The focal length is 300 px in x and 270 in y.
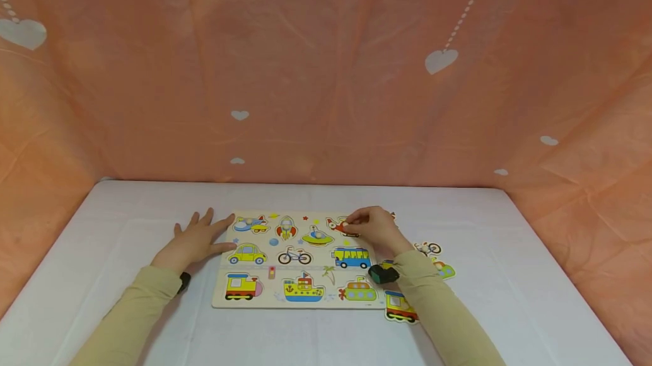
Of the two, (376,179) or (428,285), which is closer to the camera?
(428,285)

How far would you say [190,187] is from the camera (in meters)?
0.685

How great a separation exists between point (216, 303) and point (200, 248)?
0.345ft

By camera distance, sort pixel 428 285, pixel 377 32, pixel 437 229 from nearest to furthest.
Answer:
1. pixel 377 32
2. pixel 428 285
3. pixel 437 229

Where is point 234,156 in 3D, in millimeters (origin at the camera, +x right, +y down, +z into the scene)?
(-196, -64, 624)

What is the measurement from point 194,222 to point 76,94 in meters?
0.327

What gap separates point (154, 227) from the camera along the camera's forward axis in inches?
23.05

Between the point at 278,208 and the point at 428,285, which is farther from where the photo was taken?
the point at 278,208

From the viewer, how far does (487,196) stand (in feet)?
2.581

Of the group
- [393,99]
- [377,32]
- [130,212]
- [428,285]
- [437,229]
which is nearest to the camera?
[377,32]

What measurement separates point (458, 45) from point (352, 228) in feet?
1.339

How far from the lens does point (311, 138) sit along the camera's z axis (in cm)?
58.7

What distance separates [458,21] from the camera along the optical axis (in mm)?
450

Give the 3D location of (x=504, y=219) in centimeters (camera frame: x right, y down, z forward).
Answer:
(40.9, 9.2, 73.6)

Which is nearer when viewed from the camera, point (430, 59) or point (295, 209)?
point (430, 59)

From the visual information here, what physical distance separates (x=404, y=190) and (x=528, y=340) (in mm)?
378

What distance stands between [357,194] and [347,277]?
0.779 ft

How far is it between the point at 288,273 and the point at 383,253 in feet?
0.672

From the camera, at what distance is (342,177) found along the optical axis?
0.711 metres

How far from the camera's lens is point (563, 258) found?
67.3cm

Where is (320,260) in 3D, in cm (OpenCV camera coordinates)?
(-1.2, 16.8, 58.8)

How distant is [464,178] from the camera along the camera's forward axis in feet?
2.549

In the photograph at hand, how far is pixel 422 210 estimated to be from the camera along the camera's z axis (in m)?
0.727
